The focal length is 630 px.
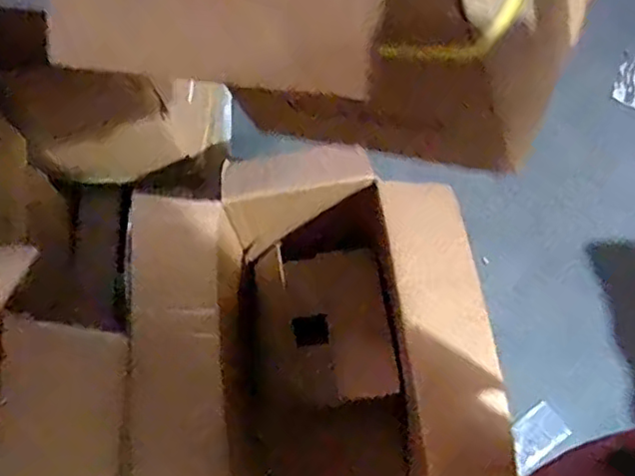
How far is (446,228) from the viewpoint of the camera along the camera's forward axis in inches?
43.46

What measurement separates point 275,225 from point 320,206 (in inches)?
3.91

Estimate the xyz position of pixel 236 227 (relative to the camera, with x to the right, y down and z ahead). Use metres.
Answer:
(-0.155, -0.021, 1.211)

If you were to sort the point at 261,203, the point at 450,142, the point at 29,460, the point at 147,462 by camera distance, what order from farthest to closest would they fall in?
the point at 261,203
the point at 147,462
the point at 29,460
the point at 450,142

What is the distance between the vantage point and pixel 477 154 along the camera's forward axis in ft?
1.810

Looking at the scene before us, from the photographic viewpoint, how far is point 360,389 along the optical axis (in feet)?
4.126

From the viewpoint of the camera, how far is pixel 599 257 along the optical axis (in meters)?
1.442

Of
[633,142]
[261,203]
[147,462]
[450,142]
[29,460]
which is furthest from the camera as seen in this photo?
[633,142]

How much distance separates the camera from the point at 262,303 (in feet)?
4.108

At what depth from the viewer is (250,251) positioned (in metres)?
1.232

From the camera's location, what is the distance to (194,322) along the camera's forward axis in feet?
3.304

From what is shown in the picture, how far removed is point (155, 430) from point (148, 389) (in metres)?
0.064

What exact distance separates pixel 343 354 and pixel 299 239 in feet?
0.819

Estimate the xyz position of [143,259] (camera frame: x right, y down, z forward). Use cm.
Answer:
(-27.2, 3.5, 99.5)

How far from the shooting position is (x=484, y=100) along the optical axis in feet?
1.637

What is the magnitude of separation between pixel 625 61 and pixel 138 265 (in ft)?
4.503

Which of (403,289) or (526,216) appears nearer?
(403,289)

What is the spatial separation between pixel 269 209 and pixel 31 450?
24.47 inches

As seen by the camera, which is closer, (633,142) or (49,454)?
(49,454)

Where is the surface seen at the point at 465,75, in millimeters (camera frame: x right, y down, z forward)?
(113, -124, 486)

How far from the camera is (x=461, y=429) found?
0.998 metres

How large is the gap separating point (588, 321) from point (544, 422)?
1.030 feet

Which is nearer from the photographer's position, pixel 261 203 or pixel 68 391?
pixel 68 391
